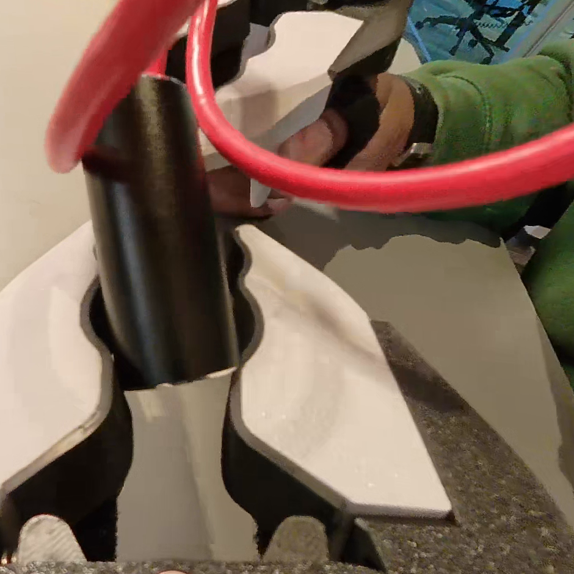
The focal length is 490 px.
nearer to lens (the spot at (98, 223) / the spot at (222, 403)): The spot at (98, 223)
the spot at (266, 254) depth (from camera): 0.113 m
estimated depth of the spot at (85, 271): 0.098 m
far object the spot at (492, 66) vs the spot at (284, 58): The spot at (492, 66)
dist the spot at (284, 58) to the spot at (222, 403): 0.132 m
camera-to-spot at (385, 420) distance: 0.079 m
